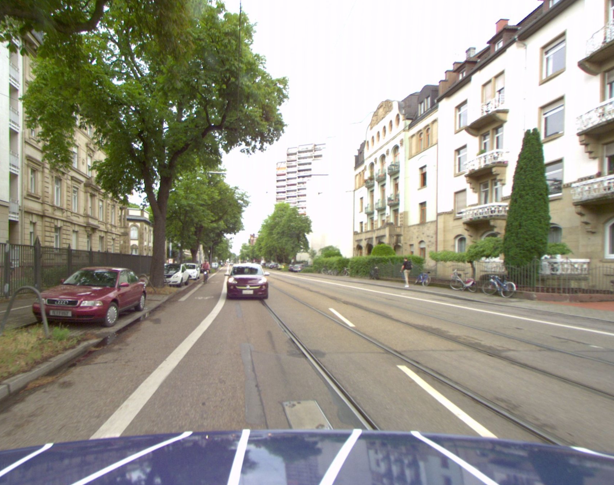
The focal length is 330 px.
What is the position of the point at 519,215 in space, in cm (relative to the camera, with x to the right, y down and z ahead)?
(905, -108, 1670)

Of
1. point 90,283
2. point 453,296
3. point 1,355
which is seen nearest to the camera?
point 1,355

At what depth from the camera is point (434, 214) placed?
32.4 meters

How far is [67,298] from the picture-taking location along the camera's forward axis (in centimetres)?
646

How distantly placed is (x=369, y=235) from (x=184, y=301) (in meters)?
30.1

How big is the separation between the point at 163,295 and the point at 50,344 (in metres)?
8.73

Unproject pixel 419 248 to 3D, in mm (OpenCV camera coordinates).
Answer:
(10401, 726, 34757)

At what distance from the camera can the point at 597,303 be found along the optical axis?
14.9m

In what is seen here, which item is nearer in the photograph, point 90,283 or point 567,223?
point 90,283

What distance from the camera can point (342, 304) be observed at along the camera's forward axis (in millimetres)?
12861

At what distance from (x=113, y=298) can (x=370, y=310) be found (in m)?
7.95

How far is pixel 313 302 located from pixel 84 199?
86.4ft

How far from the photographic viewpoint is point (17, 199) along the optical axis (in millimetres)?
18134

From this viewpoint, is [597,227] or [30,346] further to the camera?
[597,227]

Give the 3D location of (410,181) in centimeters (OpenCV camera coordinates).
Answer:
(992, -602, 3670)

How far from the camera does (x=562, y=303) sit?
14.6 m

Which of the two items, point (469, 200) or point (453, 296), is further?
point (469, 200)

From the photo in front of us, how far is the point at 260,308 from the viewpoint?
11.2 m

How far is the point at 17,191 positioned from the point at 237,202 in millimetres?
17462

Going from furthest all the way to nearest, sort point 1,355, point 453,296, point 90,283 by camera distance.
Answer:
1. point 453,296
2. point 90,283
3. point 1,355

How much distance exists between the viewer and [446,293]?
18.1m

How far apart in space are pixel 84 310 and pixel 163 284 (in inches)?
342

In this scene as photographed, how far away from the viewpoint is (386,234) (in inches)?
1452
